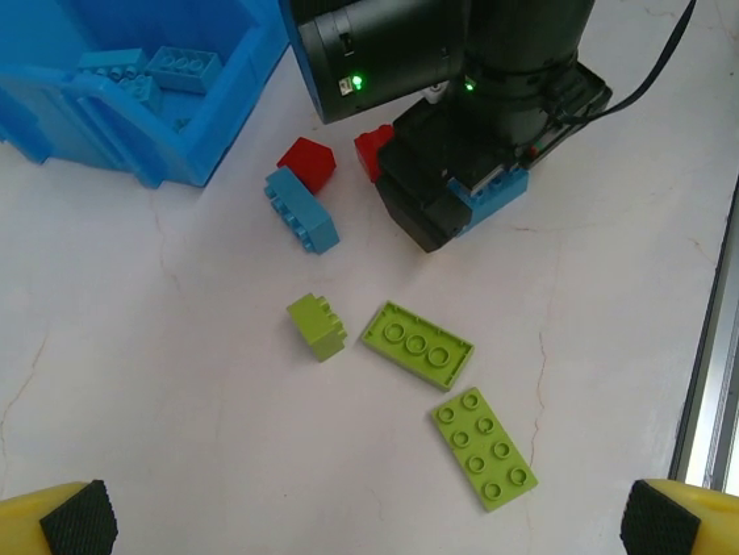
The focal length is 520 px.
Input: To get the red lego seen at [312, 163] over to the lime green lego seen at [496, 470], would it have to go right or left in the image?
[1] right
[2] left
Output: 1
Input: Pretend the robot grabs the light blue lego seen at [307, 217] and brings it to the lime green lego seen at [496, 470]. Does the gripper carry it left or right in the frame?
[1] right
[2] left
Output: 1
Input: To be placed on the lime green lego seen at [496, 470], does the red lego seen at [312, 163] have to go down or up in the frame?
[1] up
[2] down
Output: 2
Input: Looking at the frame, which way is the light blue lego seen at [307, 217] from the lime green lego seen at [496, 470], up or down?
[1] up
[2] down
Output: 1
